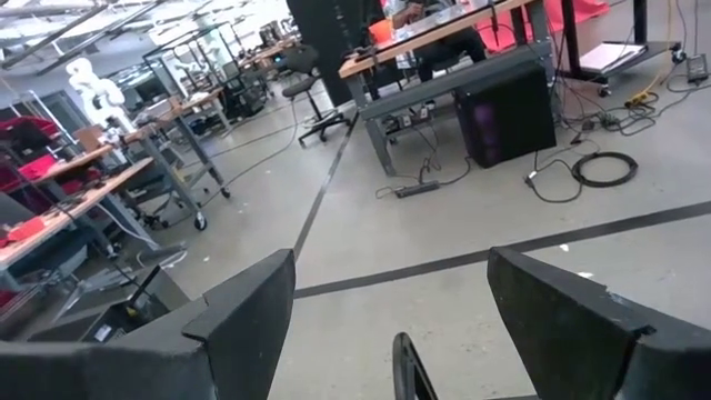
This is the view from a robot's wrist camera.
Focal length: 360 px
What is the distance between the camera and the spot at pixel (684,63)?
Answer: I'd say 2257 mm.
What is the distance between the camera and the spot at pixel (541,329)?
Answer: I'd say 80 mm.
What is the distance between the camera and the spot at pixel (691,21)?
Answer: I'd say 2655 mm.
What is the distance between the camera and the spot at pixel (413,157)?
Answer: I'd say 2743 mm.
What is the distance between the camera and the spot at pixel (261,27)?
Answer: I'd say 5205 mm.
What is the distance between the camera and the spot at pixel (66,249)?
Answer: I'd say 2637 mm.
